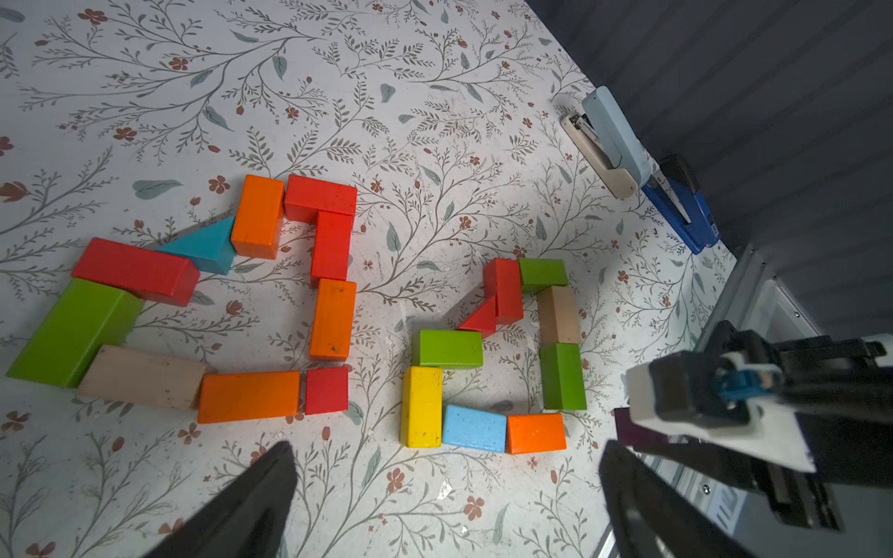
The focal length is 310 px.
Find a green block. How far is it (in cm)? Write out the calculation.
Pixel: (442, 349)
Edge pixels: (412, 348), (482, 350)
Apparent size = sqrt((482 - 412)^2 + (350 - 348)^2) = 70 px
Physical size: about 6.4 cm
Depth = focal length * physical size / apparent size = 310 * 6.4 / 70 = 28.3 cm
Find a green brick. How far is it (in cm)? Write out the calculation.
Pixel: (559, 357)
Edge pixels: (541, 378), (582, 375)
Apparent size = sqrt((582 - 541)^2 + (378 - 375)^2) = 41 px
Physical size: about 4.1 cm
Depth = focal length * physical size / apparent size = 310 * 4.1 / 41 = 31.0 cm
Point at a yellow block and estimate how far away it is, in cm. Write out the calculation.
Pixel: (423, 380)
Edge pixels: (402, 406), (441, 407)
Apparent size = sqrt((441 - 402)^2 + (407 - 406)^2) = 39 px
Physical size: about 3.2 cm
Depth = focal length * physical size / apparent size = 310 * 3.2 / 39 = 25.4 cm
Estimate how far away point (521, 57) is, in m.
0.515
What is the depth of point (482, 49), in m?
0.486
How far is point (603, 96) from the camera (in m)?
0.442
